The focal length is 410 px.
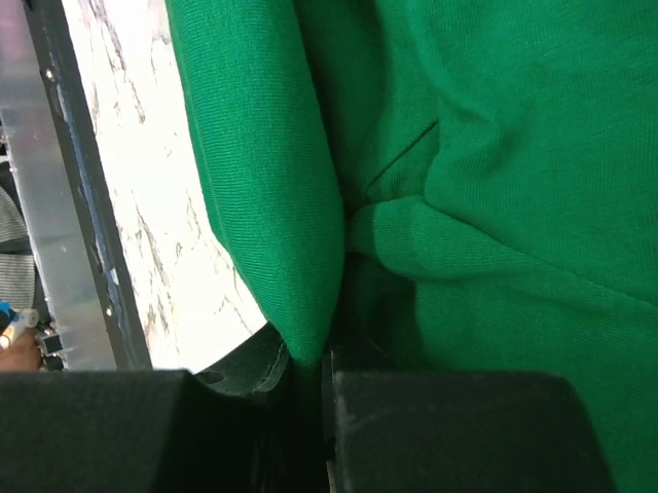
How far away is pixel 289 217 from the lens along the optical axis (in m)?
0.091

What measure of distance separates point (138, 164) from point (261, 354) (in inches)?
9.51

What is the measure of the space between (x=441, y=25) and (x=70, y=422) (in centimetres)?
9.5

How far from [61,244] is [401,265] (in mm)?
591

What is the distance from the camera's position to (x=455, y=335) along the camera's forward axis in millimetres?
103

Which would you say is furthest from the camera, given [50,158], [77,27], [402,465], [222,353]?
[50,158]

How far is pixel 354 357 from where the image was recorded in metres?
0.086

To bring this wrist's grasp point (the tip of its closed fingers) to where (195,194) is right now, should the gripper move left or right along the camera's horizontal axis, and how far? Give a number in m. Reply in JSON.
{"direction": "left", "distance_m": 0.070}

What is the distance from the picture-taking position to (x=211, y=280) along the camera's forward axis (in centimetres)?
23.5

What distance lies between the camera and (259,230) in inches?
3.58

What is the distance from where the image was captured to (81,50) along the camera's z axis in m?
0.321

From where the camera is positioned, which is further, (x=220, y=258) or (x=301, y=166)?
(x=220, y=258)

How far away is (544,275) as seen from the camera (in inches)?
3.19

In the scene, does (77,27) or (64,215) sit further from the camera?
(64,215)

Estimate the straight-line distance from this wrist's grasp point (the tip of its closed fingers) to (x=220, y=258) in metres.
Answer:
0.091

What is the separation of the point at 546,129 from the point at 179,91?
195 mm

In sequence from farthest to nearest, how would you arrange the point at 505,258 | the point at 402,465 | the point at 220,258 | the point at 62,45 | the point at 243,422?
the point at 62,45
the point at 220,258
the point at 505,258
the point at 243,422
the point at 402,465

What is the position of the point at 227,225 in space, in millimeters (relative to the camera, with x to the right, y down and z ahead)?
(-24, -5, 94)

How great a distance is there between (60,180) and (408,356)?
0.503m

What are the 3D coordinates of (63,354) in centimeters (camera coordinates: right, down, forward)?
(-50.4, 19.9, 74.8)

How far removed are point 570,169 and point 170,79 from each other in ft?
0.696

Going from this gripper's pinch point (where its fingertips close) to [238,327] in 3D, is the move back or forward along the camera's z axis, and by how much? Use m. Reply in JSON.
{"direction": "forward", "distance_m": 0.074}

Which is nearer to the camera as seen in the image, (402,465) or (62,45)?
(402,465)

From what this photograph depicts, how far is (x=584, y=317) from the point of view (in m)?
0.080

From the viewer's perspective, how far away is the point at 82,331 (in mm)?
565

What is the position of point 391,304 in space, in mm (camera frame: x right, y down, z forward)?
(18, 17, 119)

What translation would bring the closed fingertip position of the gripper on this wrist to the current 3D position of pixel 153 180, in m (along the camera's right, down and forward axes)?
(-0.112, -0.065, 0.118)
